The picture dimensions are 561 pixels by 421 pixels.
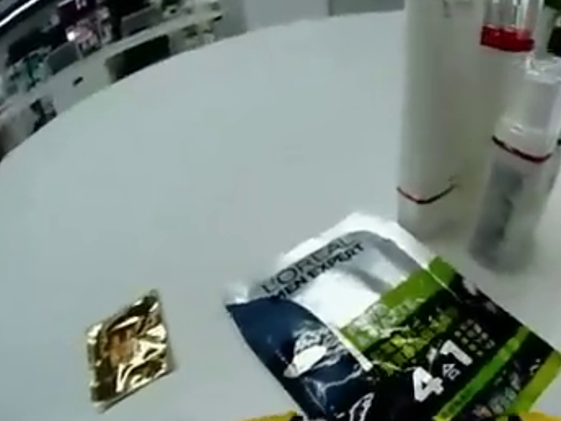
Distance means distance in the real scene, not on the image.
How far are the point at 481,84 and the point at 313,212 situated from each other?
14.0cm

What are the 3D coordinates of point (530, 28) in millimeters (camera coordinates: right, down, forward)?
(125, -112, 137)

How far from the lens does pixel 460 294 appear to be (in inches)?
6.36

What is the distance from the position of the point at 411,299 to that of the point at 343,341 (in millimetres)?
44

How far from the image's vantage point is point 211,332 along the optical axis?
18.5 cm

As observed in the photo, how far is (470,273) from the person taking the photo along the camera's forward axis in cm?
17.7

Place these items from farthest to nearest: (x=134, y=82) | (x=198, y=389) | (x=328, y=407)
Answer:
(x=134, y=82) > (x=198, y=389) > (x=328, y=407)

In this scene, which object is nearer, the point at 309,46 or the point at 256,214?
the point at 256,214

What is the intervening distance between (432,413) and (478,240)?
4.10 inches

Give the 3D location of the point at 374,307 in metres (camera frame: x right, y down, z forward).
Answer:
(0.048, 0.050, 0.170)

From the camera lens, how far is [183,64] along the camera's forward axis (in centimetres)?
75.8

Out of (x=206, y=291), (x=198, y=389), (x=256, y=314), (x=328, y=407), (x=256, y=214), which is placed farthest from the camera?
(x=256, y=214)

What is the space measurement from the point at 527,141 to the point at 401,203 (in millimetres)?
89

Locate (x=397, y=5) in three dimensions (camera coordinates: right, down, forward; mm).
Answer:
(813, -1794, 2481)

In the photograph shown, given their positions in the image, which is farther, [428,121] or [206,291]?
[206,291]

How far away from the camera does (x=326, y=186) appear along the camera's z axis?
26.4cm

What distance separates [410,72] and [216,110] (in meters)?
0.341

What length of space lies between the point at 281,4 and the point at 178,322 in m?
2.828

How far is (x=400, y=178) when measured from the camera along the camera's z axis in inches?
7.48

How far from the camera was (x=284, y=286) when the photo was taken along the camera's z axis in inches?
7.67

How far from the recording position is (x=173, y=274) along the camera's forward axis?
0.744 feet

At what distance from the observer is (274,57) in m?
0.621
